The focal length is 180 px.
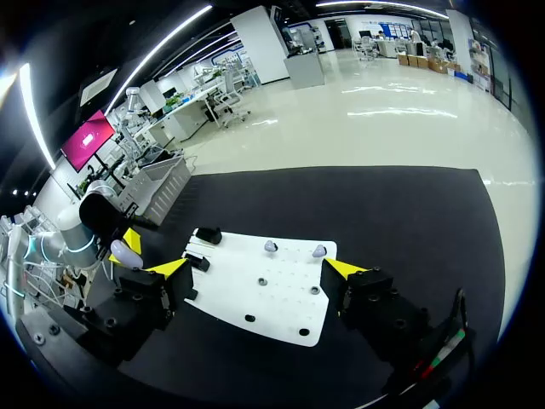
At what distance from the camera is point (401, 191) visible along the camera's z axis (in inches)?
10.31

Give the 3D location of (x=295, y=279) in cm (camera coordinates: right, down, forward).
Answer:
(4.8, 11.6, 23.9)

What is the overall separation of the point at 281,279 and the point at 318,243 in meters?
0.080

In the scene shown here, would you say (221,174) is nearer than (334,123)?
Yes

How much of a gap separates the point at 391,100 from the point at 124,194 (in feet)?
10.381

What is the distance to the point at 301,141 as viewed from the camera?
190.9 centimetres

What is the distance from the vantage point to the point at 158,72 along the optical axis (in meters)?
4.535

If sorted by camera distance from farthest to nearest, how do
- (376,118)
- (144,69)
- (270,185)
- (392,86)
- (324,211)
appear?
1. (144,69)
2. (392,86)
3. (376,118)
4. (270,185)
5. (324,211)

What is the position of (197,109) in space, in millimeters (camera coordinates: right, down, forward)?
(-1558, -2168, 3783)

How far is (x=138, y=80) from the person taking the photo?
4038 mm

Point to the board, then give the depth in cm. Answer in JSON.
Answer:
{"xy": [280, 298], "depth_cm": 22.8}

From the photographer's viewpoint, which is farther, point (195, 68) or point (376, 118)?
point (195, 68)

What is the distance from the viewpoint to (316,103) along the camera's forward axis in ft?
8.201

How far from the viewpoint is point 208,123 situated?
3876 mm

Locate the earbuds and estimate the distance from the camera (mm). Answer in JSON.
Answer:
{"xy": [269, 246], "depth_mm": 258}

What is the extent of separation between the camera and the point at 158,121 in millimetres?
3407

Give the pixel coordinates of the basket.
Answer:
(157, 184)

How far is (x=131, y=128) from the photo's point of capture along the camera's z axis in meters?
2.315

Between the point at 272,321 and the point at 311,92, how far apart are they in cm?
363.5

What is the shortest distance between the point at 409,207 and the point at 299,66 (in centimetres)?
378.0
